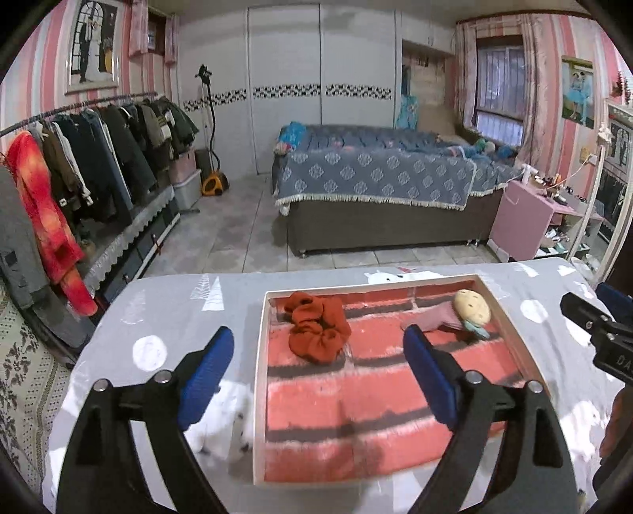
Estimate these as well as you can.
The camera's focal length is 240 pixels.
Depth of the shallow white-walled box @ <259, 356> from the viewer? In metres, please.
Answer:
About 0.247 metres.
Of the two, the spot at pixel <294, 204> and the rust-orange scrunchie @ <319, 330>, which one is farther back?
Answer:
The spot at pixel <294, 204>.
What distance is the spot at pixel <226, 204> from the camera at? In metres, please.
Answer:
About 2.554 metres.
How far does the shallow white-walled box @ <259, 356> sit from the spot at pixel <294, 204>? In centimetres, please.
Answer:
About 127.9 centimetres.
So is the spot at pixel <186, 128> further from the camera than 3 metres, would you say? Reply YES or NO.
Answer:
NO.
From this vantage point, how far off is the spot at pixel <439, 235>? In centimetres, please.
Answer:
About 168.0 centimetres.
